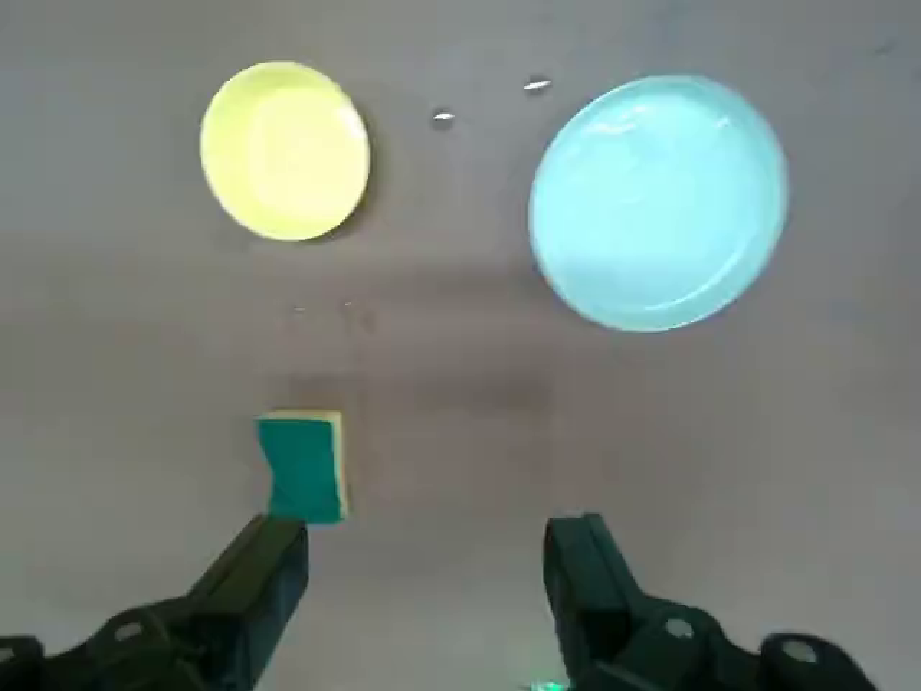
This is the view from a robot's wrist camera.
The sponge sits 47.9 centimeters from the camera.
The span of the pale mint IKEA plate from edge to edge is 18.7 centimeters.
In camera coordinates, the pale mint IKEA plate has a depth of 42.0 centimeters.
The scene depth at the small yellow dish is 42.6 centimeters.
